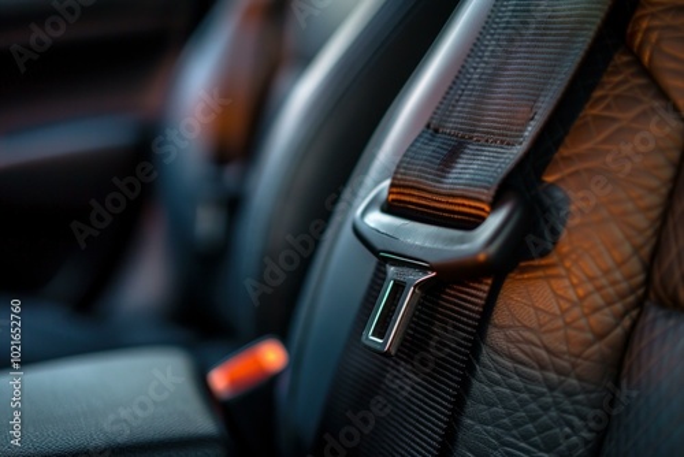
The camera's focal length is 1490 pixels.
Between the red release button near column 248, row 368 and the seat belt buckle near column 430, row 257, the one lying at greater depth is the red release button.
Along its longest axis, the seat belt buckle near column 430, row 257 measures 72 mm.
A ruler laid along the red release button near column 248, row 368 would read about 36 mm.
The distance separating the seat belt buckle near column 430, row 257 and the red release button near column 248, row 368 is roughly 158 mm.
